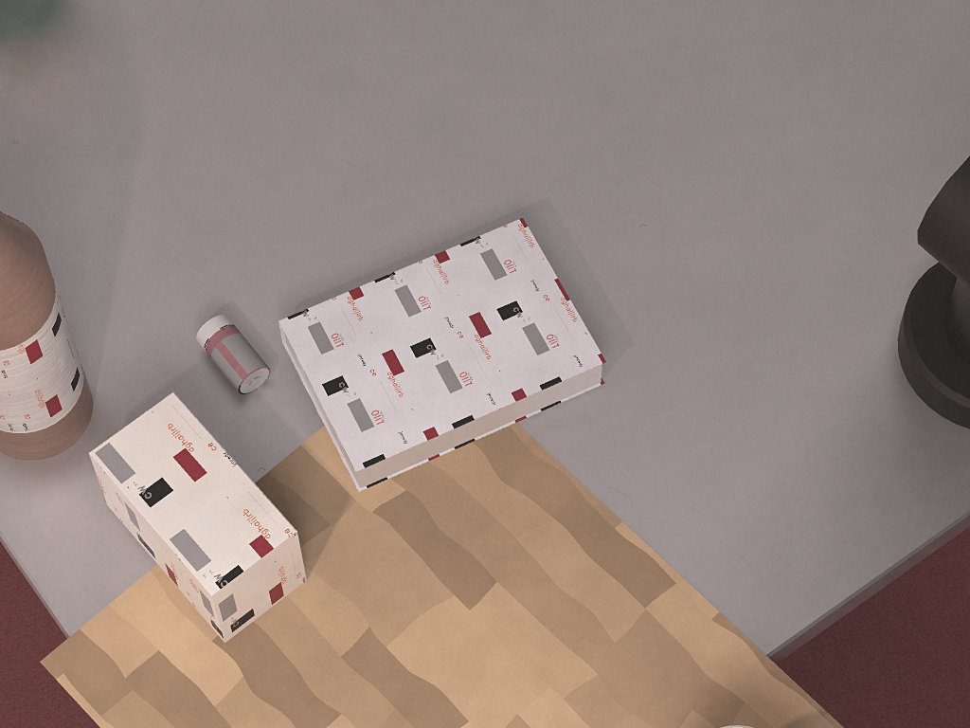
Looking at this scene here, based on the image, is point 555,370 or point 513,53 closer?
point 555,370

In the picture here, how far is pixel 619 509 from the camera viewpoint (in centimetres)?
157.8

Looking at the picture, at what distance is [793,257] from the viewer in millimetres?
1665

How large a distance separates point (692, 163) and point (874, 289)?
0.515 ft

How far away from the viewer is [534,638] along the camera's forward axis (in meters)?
1.535

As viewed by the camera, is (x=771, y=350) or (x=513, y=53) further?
(x=513, y=53)

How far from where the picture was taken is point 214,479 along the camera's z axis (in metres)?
1.503

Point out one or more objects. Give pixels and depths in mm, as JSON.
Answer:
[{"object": "box", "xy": [199, 516], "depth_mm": 1491}]

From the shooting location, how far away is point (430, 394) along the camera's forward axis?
1582 millimetres

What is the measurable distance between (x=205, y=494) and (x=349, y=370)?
0.480 ft

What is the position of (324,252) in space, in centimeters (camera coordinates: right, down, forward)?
(-11.0, -7.6, 167.1)

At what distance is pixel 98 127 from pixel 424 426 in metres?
0.347

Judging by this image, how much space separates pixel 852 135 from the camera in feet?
5.615

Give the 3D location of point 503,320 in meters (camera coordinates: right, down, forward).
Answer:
(0.012, -0.028, 1.607)

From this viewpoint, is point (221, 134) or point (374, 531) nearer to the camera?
point (374, 531)

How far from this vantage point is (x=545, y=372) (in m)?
1.589

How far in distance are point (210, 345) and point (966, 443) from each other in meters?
0.502

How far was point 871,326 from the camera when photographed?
5.378ft
